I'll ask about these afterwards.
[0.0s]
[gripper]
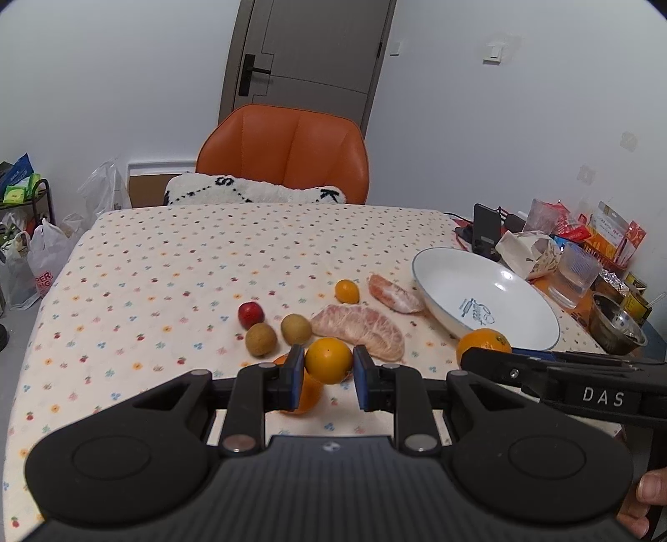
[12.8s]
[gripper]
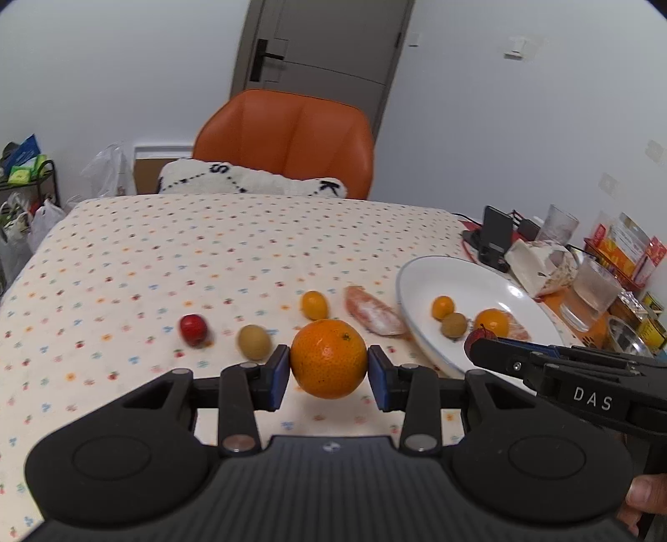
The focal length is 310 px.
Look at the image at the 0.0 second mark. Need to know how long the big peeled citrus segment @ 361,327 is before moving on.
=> 84 mm
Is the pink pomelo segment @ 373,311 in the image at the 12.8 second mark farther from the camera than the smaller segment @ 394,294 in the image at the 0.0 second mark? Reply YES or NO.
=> NO
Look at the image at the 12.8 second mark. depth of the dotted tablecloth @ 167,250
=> 311 mm
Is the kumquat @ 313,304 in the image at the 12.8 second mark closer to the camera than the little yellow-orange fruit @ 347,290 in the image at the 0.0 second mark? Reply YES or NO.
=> YES
